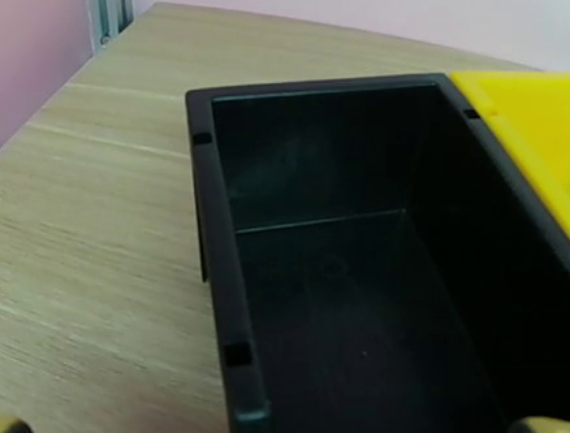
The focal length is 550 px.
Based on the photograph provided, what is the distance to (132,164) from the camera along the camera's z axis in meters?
0.308

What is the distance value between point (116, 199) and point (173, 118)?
0.257ft

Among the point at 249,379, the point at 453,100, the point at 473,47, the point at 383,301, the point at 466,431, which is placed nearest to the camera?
the point at 249,379

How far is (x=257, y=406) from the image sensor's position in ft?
0.412

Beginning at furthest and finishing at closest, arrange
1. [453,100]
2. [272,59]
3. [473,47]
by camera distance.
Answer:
1. [473,47]
2. [272,59]
3. [453,100]

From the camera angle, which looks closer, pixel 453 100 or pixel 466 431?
pixel 466 431

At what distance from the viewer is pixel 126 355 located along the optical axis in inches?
8.67

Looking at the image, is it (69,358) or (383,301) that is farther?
(383,301)

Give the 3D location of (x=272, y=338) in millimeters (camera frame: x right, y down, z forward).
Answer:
(-5, 52, 229)

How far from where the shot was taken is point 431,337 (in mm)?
231

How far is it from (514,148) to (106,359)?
18.8 cm

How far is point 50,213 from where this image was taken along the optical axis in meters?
0.276

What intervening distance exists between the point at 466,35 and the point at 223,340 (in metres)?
0.380

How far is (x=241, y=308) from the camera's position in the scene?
14.5cm

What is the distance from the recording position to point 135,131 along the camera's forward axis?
0.330 m

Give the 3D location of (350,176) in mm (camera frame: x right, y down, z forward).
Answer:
(31, -19, 262)

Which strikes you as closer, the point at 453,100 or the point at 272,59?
the point at 453,100

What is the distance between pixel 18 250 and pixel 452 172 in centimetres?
21.4

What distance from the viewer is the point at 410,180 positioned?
271 mm

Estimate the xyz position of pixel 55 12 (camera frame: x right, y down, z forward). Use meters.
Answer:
(-0.190, -0.168, 0.403)

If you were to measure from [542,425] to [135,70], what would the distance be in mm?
364

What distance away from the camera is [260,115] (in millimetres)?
224

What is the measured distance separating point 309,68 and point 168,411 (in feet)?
0.892
